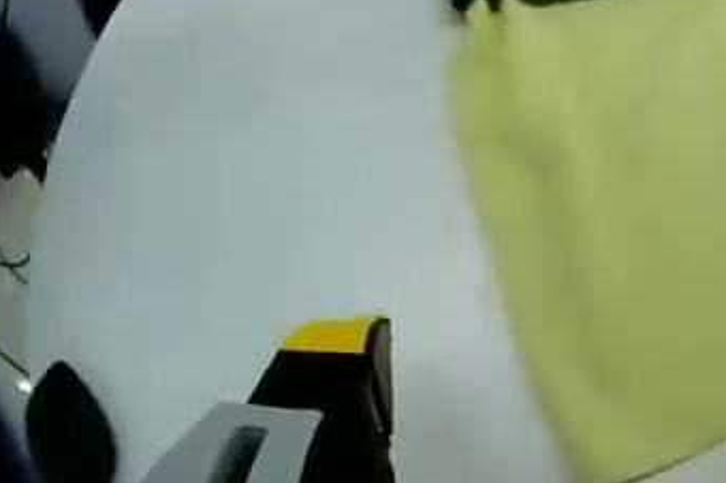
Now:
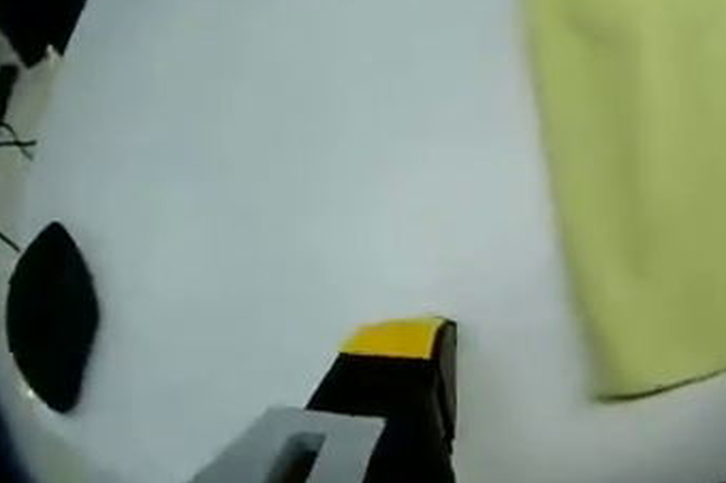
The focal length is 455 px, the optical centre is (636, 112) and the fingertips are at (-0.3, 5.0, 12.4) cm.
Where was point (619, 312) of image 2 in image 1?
[584, 413]
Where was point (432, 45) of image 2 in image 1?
[379, 180]
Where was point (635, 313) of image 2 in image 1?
[602, 412]
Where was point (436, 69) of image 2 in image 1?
[385, 202]
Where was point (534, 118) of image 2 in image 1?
[481, 241]
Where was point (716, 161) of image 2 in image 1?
[662, 255]
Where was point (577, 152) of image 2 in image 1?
[525, 269]
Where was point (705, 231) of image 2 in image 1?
[660, 326]
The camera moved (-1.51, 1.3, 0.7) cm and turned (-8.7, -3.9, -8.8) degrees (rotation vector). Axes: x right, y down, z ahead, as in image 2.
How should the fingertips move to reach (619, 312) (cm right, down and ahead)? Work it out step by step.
In image 1: (584, 413)
Lens distortion: too large to triangulate
Estimated depth: about 13.2 cm
Right of the camera: about -0.5 cm
Down from the camera: about 6.2 cm
Offset = (right, down, depth) - fingertips = (-0.5, 6.2, 13.2) - (-0.3, 5.0, 12.4) = (-0.2, 1.2, 0.8) cm
If I closed now, would that point be between the fingertips? maybe
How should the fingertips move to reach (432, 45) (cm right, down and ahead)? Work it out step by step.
In image 1: (379, 180)
Lens distortion: too large to triangulate
Estimated depth: about 16.8 cm
Right of the camera: about -8.2 cm
Down from the camera: about -2.7 cm
Offset = (right, down, depth) - fingertips = (-8.2, -2.7, 16.8) - (-0.3, 5.0, 12.4) = (-7.9, -7.7, 4.4) cm
If I closed now, would that point be between the fingertips? no
